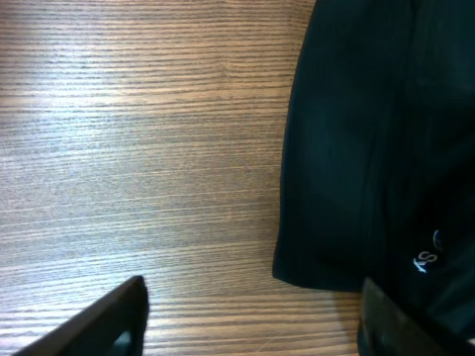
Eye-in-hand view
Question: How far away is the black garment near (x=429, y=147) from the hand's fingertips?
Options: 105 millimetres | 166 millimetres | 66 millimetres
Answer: 166 millimetres

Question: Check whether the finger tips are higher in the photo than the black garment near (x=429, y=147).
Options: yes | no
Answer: no

